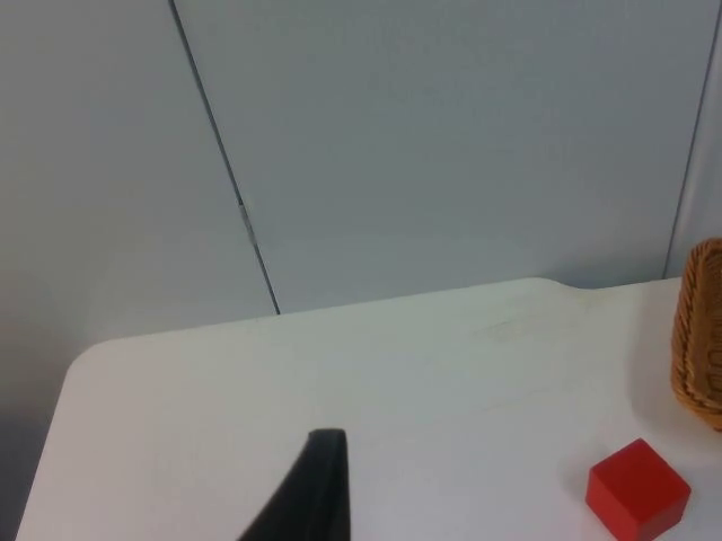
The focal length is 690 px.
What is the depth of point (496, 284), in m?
0.708
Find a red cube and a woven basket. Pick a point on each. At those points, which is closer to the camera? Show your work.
Red cube: at (637, 495), depth ≈ 47.0 cm
Woven basket: at (697, 318), depth ≈ 57.3 cm
Depths: 47.0 < 57.3
Closer to the camera: red cube
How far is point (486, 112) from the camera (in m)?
0.560
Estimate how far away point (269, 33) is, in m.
0.497
